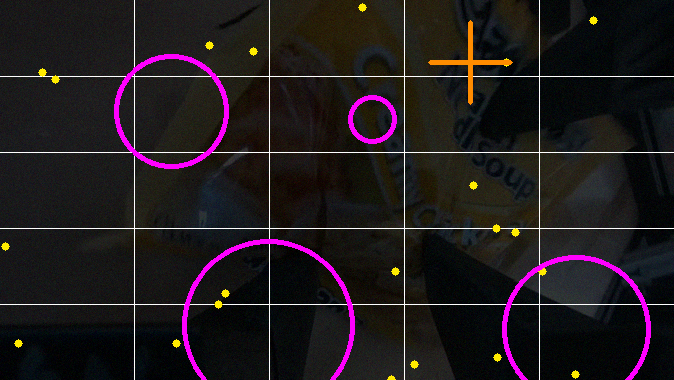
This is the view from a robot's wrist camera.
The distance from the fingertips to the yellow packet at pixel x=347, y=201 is 2.2 cm.
